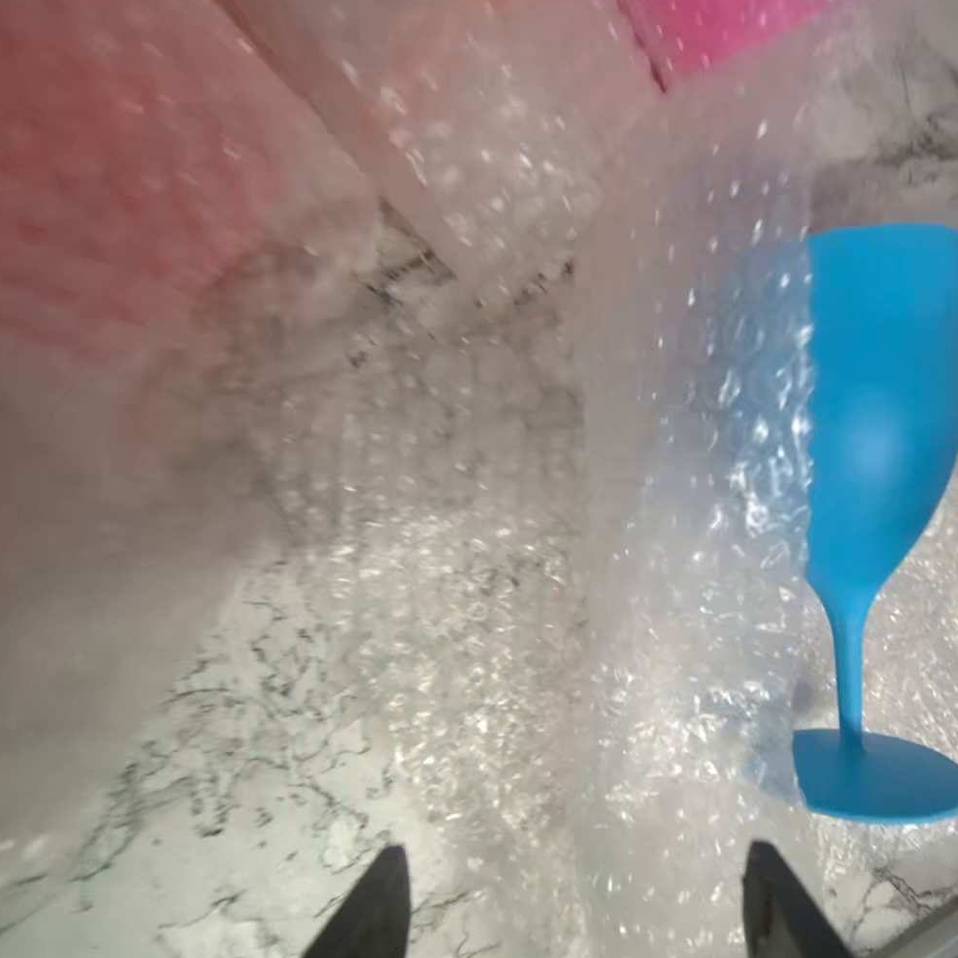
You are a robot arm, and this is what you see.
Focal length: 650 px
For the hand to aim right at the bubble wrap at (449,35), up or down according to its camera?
Direction: up.
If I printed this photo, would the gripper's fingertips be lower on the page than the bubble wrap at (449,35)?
Yes.
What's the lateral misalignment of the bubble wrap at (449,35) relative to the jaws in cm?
That's 2.6 centimetres left.
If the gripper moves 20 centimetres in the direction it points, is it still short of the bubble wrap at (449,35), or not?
No.
